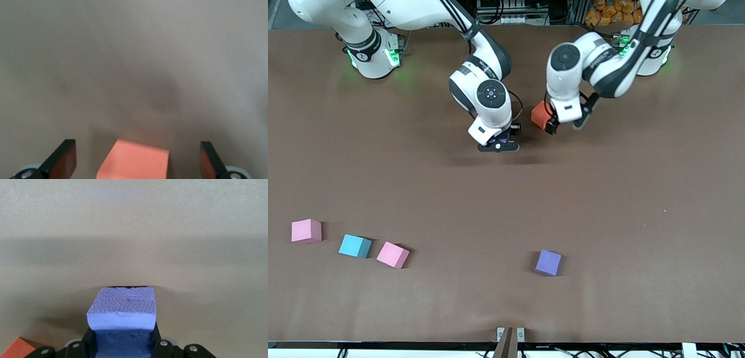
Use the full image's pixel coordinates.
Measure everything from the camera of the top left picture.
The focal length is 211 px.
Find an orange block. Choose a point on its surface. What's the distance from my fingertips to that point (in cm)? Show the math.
Where the fingertips would meet: at (138, 151), depth ≈ 16.4 cm
Orange block: at (133, 171), depth ≈ 18.9 cm
Forward = object depth − fingertip depth = 18.9 − 16.4 = 2.5 cm
Right of the fingertips ≈ -0.6 cm
Down from the fingertips ≈ 2.7 cm
Total distance = √(forward² + right² + down²) = √(2.5² + (-0.6)² + 2.7²) = 3.7 cm
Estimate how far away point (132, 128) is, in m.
0.234
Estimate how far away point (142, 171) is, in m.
0.192
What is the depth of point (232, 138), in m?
0.221
